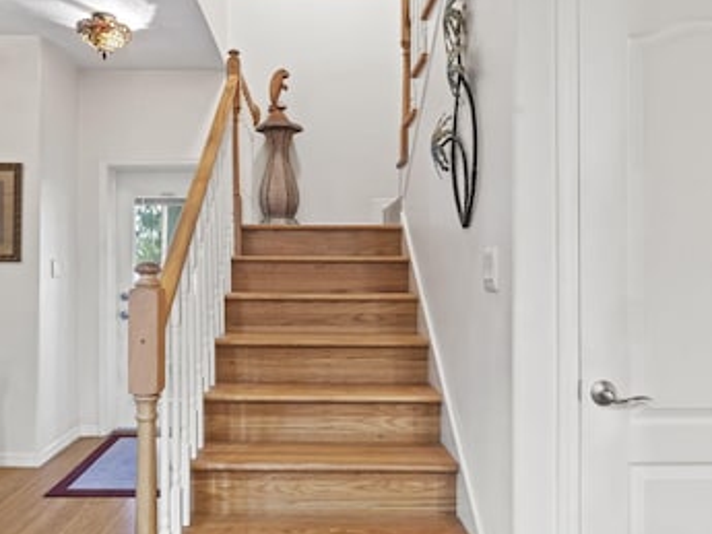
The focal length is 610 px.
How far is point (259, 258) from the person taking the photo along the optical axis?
305 cm

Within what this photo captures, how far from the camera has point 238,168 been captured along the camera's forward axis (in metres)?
3.38

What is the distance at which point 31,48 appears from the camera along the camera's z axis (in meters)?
3.61

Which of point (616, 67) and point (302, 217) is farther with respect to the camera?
point (302, 217)

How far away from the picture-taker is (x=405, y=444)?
232cm

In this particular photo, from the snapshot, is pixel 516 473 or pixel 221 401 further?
pixel 221 401

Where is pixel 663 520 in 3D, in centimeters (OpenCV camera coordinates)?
(79, 65, 165)

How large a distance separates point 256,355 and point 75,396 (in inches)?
91.4

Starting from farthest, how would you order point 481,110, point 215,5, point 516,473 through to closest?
point 215,5, point 481,110, point 516,473

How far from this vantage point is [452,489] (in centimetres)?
211

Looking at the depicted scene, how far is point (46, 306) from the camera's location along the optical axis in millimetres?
3749

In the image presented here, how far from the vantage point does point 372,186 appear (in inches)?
172

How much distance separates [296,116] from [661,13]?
9.82ft

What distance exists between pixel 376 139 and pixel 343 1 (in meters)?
1.03

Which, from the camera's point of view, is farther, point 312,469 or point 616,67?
point 312,469

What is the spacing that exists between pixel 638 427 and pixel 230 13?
3831mm

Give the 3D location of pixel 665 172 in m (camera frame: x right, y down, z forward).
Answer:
(0.80, -0.25, 1.64)

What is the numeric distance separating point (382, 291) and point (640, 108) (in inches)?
65.8

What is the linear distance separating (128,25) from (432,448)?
2868 millimetres

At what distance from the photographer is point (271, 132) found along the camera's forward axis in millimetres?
3836

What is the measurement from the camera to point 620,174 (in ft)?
5.33

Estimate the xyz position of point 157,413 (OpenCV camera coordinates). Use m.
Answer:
(-0.55, 0.40, 1.65)

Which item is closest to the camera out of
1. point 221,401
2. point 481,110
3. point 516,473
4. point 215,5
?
point 516,473
